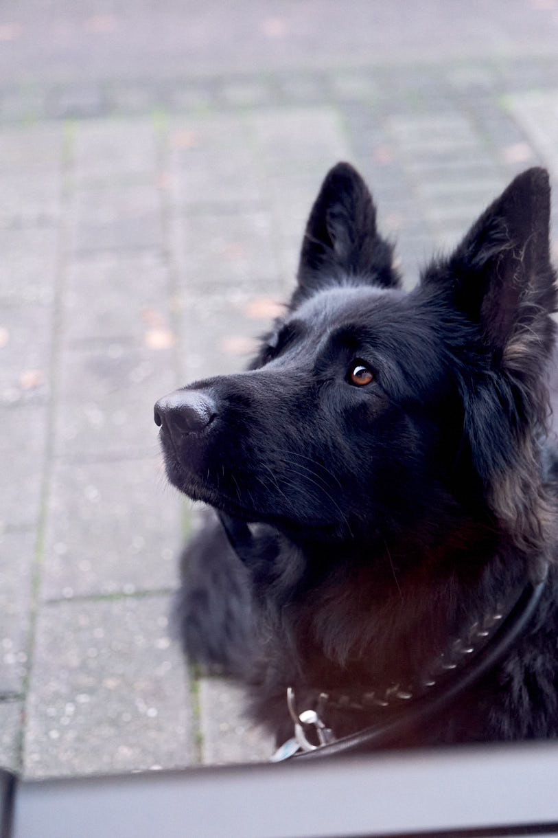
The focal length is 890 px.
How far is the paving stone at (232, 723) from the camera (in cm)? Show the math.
Opposite edges: (220, 680), (220, 764)
Real size ~ 23.4 cm
Size in pixels = 764 - 680 = 84 px
Distance from the camera = focal length * real size / size in pixels = 890 * 23.4 / 84 = 247.9 cm
